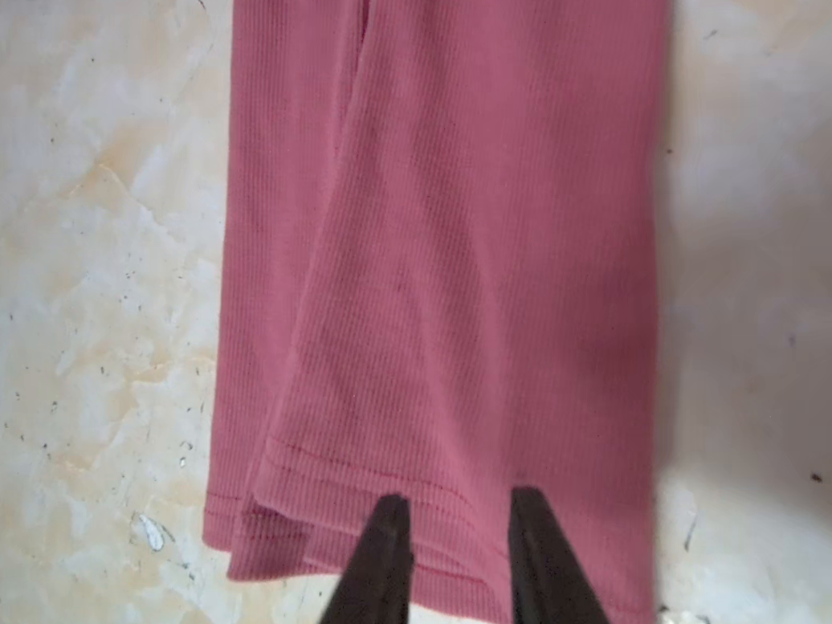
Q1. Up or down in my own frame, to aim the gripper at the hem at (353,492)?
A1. down

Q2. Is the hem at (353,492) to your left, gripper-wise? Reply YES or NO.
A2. YES

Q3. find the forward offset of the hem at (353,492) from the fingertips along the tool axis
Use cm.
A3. around 5.0 cm

